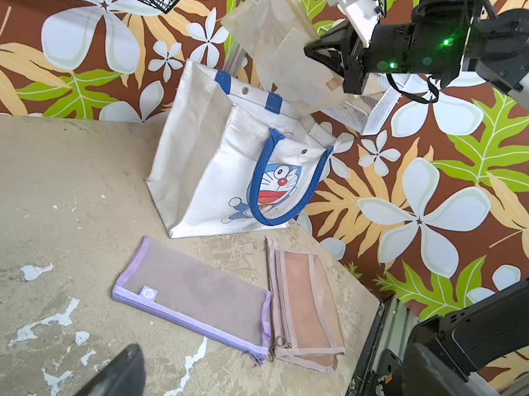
**Does aligning the hand with the canvas bag at pixel x=205, y=170 involve moving right? (yes/no)**
No

**If we only count the gripper's forward direction, how far is the canvas bag at pixel x=205, y=170 from the fingertips, in cm? Just the number.**
35.1

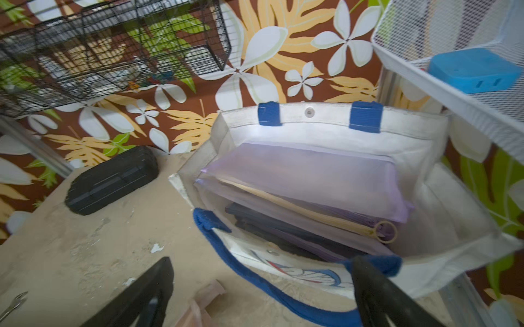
**Does aligning the hand with the open canvas bag at pixel x=325, y=133 involve moving right? (yes/no)**
Yes

**If we only count the gripper's forward direction, how far is the open canvas bag at pixel x=325, y=133 from the fingertips, in cm? Just the number.**
21.6

